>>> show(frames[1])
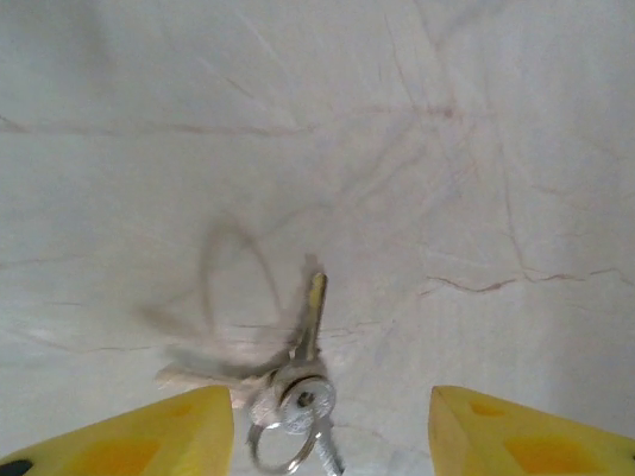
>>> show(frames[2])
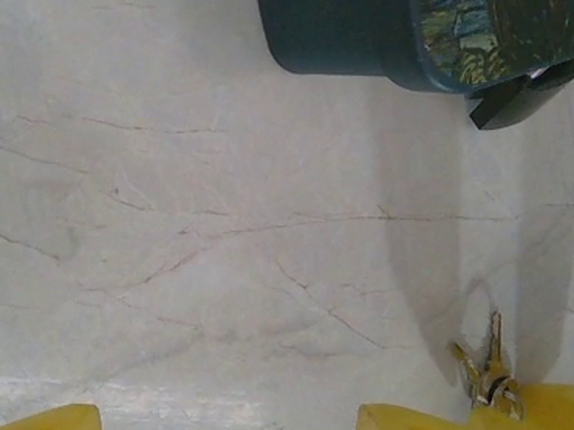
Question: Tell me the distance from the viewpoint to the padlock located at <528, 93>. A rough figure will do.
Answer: about 20 centimeters

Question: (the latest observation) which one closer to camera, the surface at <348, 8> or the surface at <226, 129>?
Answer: the surface at <348, 8>

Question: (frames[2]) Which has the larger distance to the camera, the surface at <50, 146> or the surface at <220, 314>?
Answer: the surface at <220, 314>

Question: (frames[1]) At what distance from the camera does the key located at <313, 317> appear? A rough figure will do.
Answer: about 12 centimeters

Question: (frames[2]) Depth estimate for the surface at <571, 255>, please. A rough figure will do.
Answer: about 27 centimeters

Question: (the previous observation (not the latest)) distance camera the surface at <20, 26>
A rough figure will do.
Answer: about 9 centimeters

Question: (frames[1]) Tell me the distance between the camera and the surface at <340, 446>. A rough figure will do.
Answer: about 14 centimeters

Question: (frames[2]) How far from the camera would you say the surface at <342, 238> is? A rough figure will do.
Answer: about 22 centimeters

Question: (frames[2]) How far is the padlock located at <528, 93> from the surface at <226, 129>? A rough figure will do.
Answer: about 10 centimeters

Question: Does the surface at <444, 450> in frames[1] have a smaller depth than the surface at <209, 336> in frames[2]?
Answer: yes

